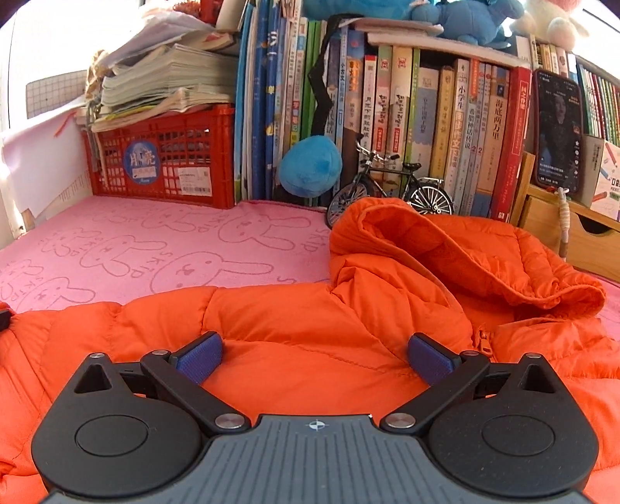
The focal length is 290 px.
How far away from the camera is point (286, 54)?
27.2 cm

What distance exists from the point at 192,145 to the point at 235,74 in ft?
0.404

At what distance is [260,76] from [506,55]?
302 mm

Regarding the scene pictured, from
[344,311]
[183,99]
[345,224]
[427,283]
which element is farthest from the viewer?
[183,99]

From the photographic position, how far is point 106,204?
40.5cm

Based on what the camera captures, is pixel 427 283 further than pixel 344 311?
Yes

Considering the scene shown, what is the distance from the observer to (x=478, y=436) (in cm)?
4.6

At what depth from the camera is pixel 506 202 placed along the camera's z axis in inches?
11.34

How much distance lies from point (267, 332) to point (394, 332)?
0.212ft

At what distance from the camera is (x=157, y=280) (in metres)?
0.232

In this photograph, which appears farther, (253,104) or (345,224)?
(253,104)

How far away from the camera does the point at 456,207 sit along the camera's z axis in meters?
0.345

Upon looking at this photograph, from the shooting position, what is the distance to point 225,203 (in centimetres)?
37.4

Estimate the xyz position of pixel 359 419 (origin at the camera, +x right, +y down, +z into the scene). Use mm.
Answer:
(10, 34, 58)

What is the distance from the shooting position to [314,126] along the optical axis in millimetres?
313

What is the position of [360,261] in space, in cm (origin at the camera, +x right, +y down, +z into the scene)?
(2.8, -0.4, 18.5)

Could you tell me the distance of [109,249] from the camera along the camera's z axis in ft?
0.897

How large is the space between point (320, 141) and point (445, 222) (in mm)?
163

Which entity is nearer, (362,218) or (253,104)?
(362,218)

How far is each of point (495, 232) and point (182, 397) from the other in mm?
297

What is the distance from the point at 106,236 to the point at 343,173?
0.318 meters

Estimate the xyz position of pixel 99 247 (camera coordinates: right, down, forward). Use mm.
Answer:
(-262, -24, 278)

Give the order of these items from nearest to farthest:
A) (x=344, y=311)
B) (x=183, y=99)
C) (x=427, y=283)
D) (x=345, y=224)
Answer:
(x=344, y=311), (x=427, y=283), (x=345, y=224), (x=183, y=99)
